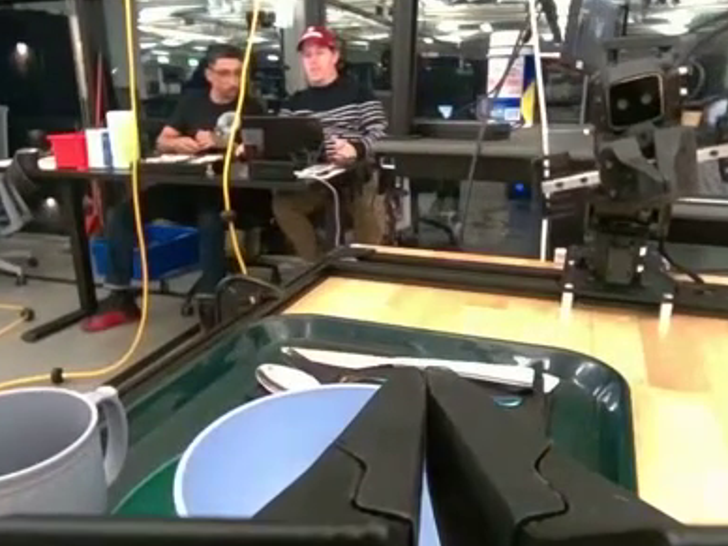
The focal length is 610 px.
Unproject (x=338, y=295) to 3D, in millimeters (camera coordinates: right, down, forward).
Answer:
(-33, 29, 770)

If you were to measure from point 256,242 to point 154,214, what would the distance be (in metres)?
0.53

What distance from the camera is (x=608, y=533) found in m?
0.04

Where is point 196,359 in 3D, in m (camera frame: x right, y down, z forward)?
(-0.147, 0.075, 0.523)

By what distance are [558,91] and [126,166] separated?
5.495 feet

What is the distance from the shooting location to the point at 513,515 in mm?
59

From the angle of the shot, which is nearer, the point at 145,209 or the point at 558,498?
the point at 558,498

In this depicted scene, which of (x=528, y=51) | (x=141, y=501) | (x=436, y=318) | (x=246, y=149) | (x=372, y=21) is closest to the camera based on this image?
(x=141, y=501)

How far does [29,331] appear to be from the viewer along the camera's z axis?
2.71m

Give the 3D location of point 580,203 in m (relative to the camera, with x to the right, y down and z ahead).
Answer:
(0.200, -0.064, 0.568)

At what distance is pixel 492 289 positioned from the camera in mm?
786

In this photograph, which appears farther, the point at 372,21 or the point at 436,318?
the point at 372,21

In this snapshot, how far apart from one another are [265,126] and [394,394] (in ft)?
7.25

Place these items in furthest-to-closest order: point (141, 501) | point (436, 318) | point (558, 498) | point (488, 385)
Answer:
point (436, 318) > point (488, 385) > point (141, 501) > point (558, 498)

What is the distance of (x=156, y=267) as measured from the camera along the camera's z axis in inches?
118.92

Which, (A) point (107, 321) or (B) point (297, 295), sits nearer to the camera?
(B) point (297, 295)

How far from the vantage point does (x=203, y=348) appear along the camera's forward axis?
550mm

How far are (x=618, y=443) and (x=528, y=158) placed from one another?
2.349 ft

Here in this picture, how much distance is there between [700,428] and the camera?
474 millimetres

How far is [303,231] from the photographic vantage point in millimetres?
2615

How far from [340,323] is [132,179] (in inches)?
71.45

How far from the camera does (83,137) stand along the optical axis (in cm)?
226.6

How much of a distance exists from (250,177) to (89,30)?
2.38 metres
